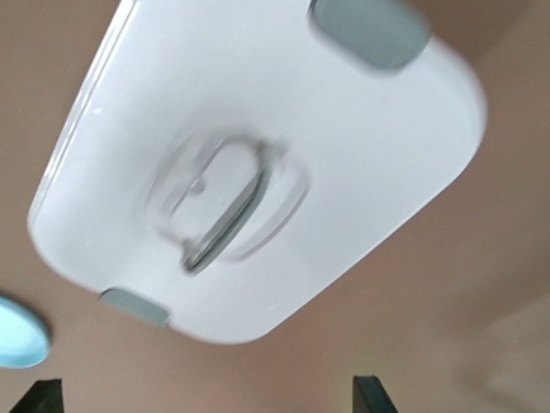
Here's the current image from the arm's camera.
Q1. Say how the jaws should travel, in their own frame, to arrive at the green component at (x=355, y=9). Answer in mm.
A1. 71 mm right / 152 mm up / 107 mm forward

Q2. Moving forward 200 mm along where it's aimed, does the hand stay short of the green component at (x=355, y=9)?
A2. no

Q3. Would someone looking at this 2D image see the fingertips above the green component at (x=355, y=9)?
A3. no

